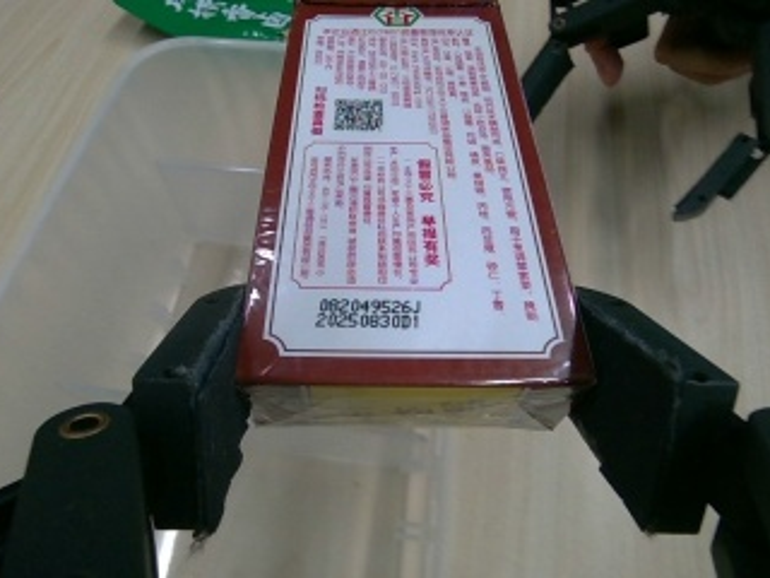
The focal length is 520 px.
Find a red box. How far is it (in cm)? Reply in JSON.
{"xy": [412, 326], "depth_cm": 7.9}
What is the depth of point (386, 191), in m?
0.092
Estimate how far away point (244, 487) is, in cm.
21.4
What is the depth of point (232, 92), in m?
0.232
